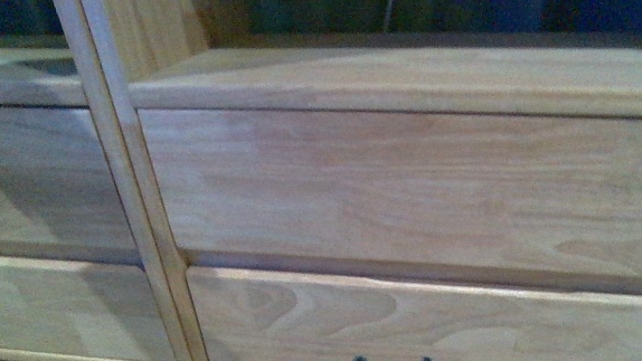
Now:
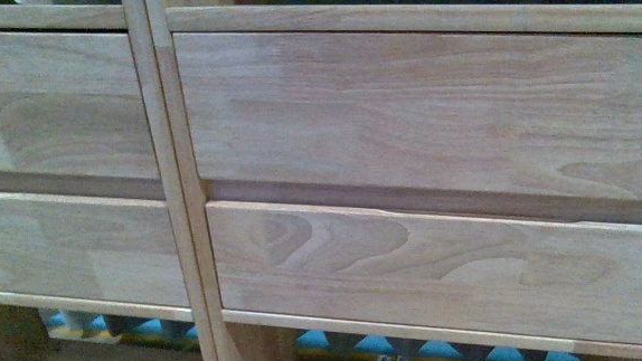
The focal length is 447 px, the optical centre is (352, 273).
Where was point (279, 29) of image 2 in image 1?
[251, 108]
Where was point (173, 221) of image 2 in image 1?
[154, 287]
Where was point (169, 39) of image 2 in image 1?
[134, 116]
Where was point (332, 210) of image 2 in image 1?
[317, 280]
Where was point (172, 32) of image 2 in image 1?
[137, 109]
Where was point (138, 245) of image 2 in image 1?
[119, 308]
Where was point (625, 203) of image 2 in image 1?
[626, 277]
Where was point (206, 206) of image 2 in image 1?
[186, 274]
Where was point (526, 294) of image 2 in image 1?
[521, 359]
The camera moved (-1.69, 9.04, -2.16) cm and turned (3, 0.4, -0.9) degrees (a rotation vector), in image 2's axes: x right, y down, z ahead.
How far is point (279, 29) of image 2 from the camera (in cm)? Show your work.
In image 1: (251, 108)
Lens distortion: small
With the camera's turn undone = (251, 108) rotated by (-3, -0.4, 0.9) degrees = (252, 132)
Disparity in y = 132 − 29 = 103 px
Pixels from centre = 132 − 273 = -141 px
Depth = (focal length × move down − pixels from centre × move ahead) ÷ disparity = (447 × 9.04 − (-141) × (-2.16)) ÷ 103 = (4040.88 − 304.56) ÷ 103 = 3736.32 ÷ 103 = 36.3 cm
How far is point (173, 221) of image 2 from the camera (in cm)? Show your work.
In image 1: (154, 287)
Lens distortion: small
With the camera's turn undone = (154, 287) rotated by (-3, -0.4, 0.9) degrees = (149, 307)
Disparity in y = 307 − 221 = 86 px
Pixels from centre = 307 − 273 = 34 px
Depth = (focal length × move down − pixels from centre × move ahead) ÷ disparity = (447 × 9.04 − 34 × (-2.16)) ÷ 86 = (4040.88 − (-73.44)) ÷ 86 = 4114.32 ÷ 86 = 47.8 cm
